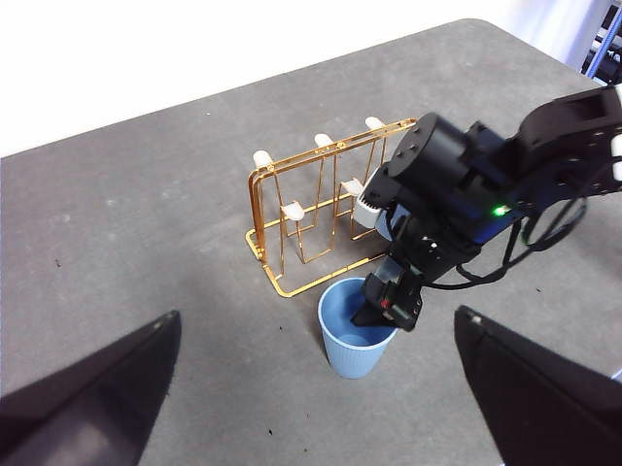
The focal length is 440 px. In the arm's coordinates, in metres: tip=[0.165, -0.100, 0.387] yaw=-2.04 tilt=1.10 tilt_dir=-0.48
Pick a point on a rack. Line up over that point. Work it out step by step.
Rack: at (331, 148)
Going straight down, the gripper lands: below the image
Error right in the image ≈ 0.019 m
Error up in the image ≈ 0.354 m
Image right, in the arm's axes = (cos(yaw), sin(yaw)) = (cos(-2.04), sin(-2.04)) = (-0.452, -0.892)
Image up, in the arm's axes = (-sin(yaw), cos(yaw)) = (0.892, -0.452)
Move = error right × image right + error up × image up = 0.019 × (-0.452, -0.892) + 0.354 × (0.892, -0.452) = (0.307, -0.177) m
New position = tip + move = (0.165, -0.100) + (0.307, -0.177) = (0.472, -0.277) m
Distance to move = √(0.307² + (-0.177)²) = 0.354 m
Lined up already (within 0.02 m)? 0.354 ≥ 0.02, so no
